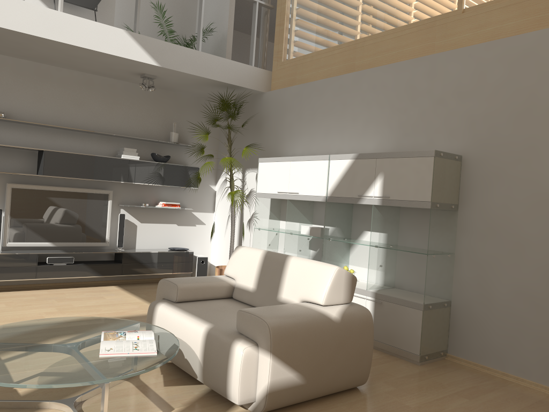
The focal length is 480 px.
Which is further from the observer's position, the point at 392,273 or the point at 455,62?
the point at 392,273

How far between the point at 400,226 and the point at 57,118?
427 centimetres

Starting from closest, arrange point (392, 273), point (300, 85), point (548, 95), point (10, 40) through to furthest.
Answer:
point (548, 95) < point (392, 273) < point (10, 40) < point (300, 85)

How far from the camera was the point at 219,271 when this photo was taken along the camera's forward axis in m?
6.25

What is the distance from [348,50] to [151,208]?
338 centimetres

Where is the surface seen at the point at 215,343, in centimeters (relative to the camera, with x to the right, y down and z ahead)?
(-36, 84, 289)

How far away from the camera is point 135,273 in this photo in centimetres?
624

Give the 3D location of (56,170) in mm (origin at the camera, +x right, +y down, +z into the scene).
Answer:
(-2563, -412, 5578)

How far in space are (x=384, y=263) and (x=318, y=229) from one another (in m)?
0.81

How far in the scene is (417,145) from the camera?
445 centimetres

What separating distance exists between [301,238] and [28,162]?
133 inches

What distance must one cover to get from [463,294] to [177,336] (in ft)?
7.86

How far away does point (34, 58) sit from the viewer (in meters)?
5.51

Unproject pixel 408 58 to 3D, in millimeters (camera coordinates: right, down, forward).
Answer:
(1327, -1454, 4698)

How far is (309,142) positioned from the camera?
5.64 m

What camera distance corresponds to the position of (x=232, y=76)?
19.9 feet

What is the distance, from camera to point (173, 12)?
788cm

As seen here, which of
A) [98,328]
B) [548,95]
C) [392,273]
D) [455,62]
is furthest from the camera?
[392,273]

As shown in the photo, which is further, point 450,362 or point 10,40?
point 10,40

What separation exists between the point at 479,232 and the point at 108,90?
15.7 ft

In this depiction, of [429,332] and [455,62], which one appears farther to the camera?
[455,62]

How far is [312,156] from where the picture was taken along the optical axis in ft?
16.4

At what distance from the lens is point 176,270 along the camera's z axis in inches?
260
